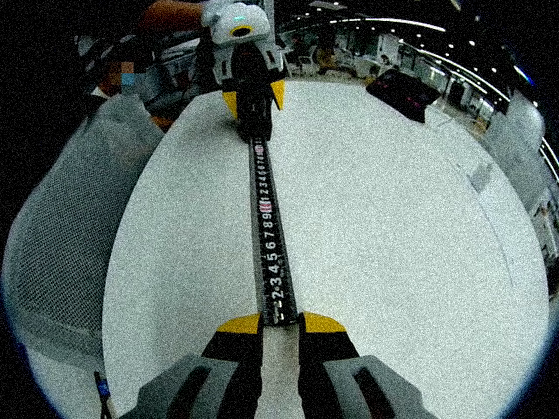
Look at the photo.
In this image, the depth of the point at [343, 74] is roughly 2.819 m.
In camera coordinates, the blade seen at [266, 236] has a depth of 0.152 m.
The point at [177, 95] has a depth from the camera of 0.897 m.
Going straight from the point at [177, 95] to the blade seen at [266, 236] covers 1.345 m.
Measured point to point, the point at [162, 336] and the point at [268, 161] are 0.217 m apart.
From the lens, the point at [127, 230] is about 0.172 m away.
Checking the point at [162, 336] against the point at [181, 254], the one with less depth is the point at [162, 336].
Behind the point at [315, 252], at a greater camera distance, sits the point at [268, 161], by 0.057 m.
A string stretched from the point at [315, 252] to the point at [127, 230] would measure 0.224 m.
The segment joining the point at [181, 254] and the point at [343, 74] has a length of 4.340 m.
